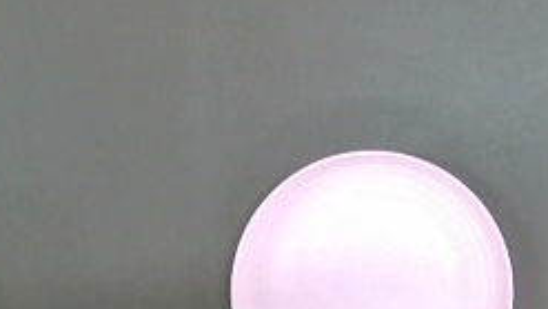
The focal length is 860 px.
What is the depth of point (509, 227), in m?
0.623
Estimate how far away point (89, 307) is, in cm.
62.4
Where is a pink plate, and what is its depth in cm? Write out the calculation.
Pixel: (373, 287)
Opposite edges: (231, 292), (513, 292)
Apparent size = 513 − 231 = 282 px
Actual size ≈ 19.7 cm
Distance = focal length × actual size ÷ apparent size = 860 × 19.7 ÷ 282 = 60.1 cm
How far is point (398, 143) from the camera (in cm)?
62.2
